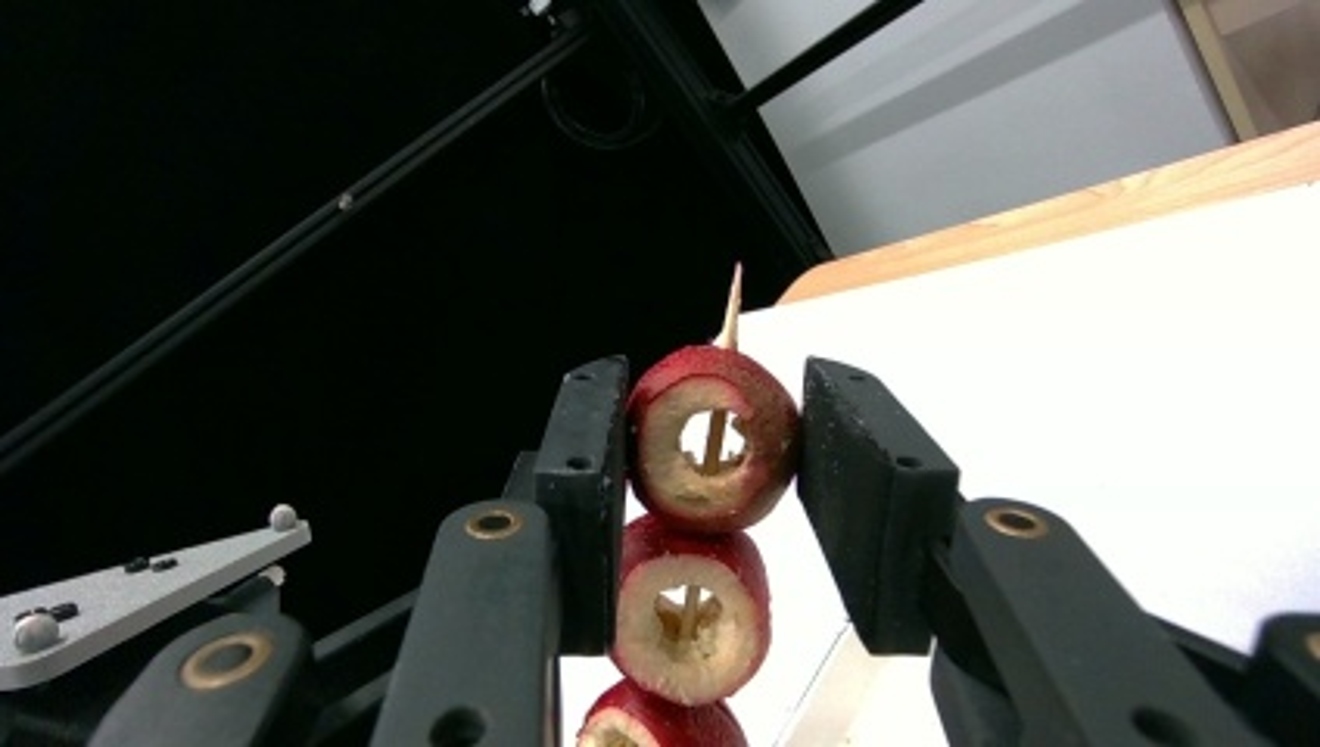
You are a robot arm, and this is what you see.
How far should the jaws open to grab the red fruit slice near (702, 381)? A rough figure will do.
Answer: 2 cm
